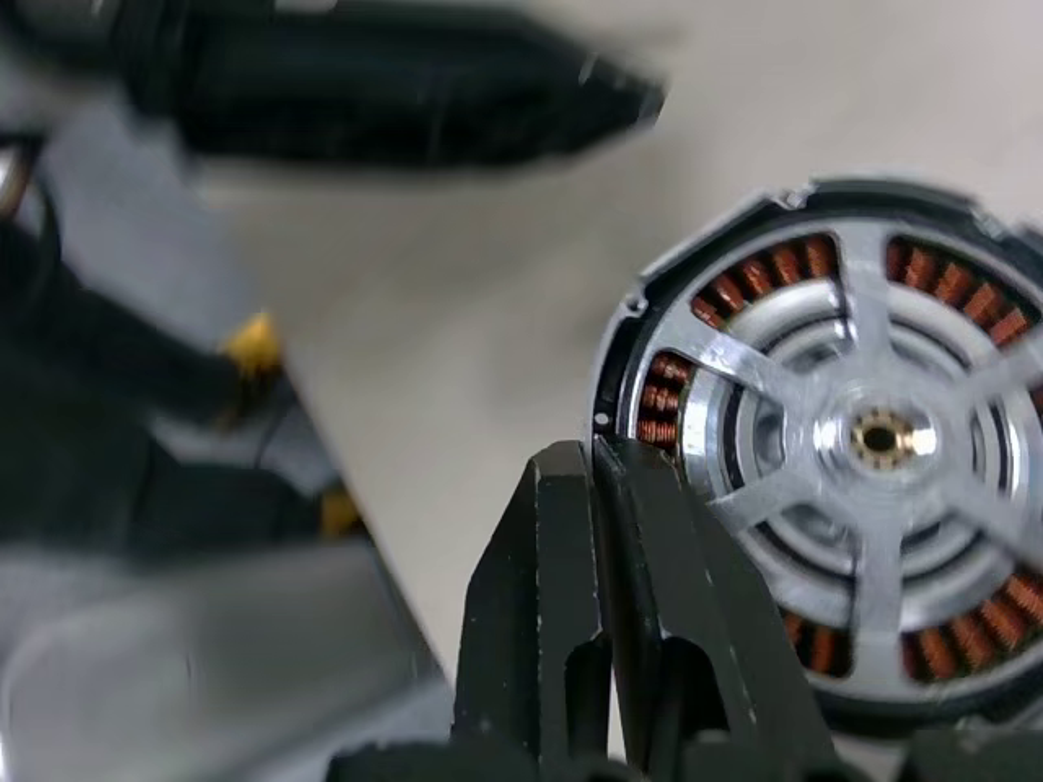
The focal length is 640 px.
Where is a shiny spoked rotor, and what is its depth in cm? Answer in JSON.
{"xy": [831, 359], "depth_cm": 9.3}
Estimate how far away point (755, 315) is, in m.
0.096
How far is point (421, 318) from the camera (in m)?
0.168
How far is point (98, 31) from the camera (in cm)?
9.6
